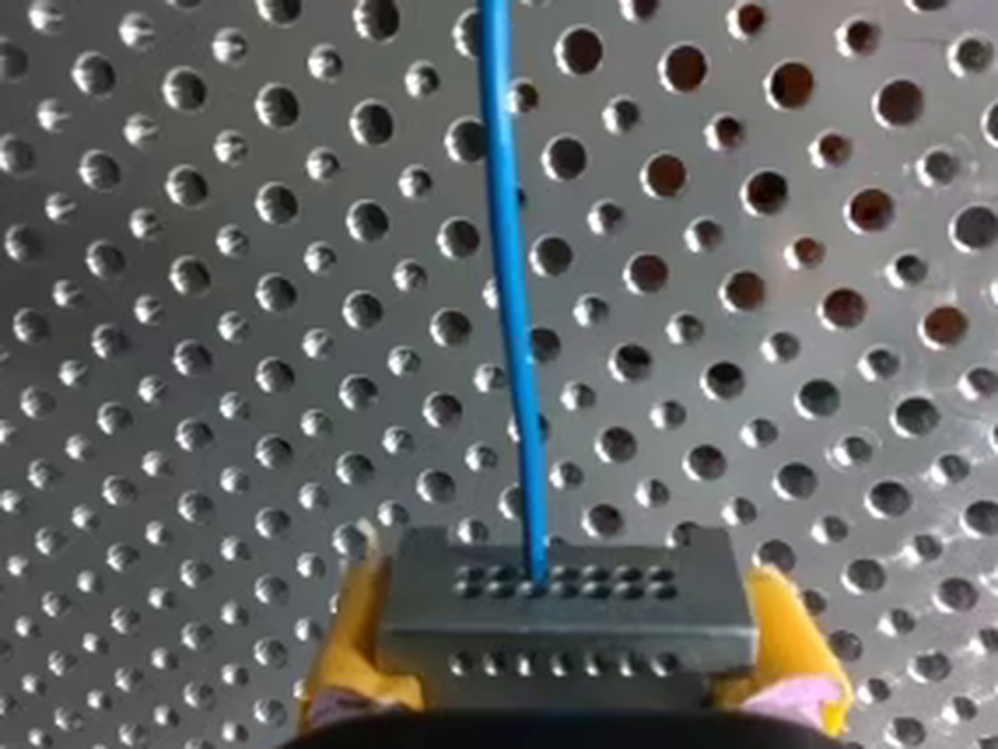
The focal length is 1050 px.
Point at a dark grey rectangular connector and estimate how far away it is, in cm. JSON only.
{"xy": [614, 638], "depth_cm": 11.2}
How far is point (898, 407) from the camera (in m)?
0.224
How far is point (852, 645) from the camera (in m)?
0.251
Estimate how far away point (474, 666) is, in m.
0.115
